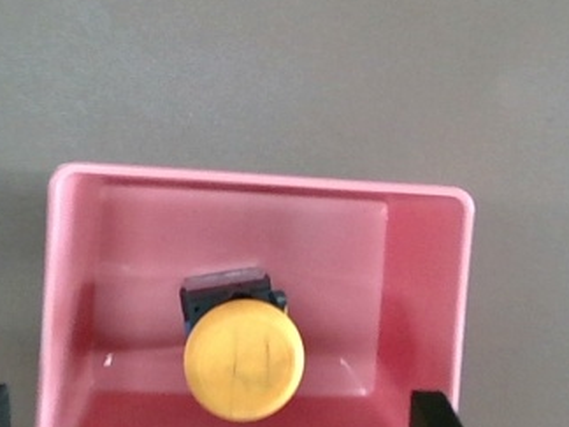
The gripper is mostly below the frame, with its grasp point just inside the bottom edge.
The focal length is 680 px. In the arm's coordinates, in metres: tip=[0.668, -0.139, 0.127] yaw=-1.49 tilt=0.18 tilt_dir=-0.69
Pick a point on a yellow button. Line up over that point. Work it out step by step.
Yellow button: at (241, 361)
Going straight down, the gripper lands at: (205, 351)
Offset right in the image: about 0.011 m
Offset up in the image: about -0.003 m
Image right, in the arm's axes = (cos(yaw), sin(yaw)) = (cos(-1.49), sin(-1.49)) = (0.081, -0.997)
Image up, in the arm's axes = (-sin(yaw), cos(yaw)) = (0.997, 0.081)
Move = offset right * image right + offset up * image up = 0.011 * (0.081, -0.997) + (-0.003) * (0.997, 0.081) = (-0.002, -0.011) m
Goal = tip + move = (0.668, -0.139) + (-0.002, -0.011) = (0.666, -0.150) m
Distance to move = sqrt((-0.002)^2 + (-0.011)^2) = 0.011 m
Lined up before the move (within 0.02 m)? 0.011 < 0.02, so yes
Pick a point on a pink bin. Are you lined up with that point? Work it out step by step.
Pink bin: at (67, 332)
Going straight down, the gripper lands at: (205, 351)
Offset right in the image: about -0.048 m
Offset up in the image: about 0.000 m
Image right, in the arm's axes = (cos(yaw), sin(yaw)) = (cos(-1.49), sin(-1.49)) = (0.081, -0.997)
Image up, in the arm's axes = (-sin(yaw), cos(yaw)) = (0.997, 0.081)
Move = offset right * image right + offset up * image up = -0.048 * (0.081, -0.997) + 0.000 * (0.997, 0.081) = (-0.004, 0.048) m
Goal = tip + move = (0.668, -0.139) + (-0.004, 0.048) = (0.664, -0.091) m
Distance to move = sqrt((-0.004)^2 + 0.048^2) = 0.048 m
Lined up (within 0.02 m)? 0.048 >= 0.02, so no
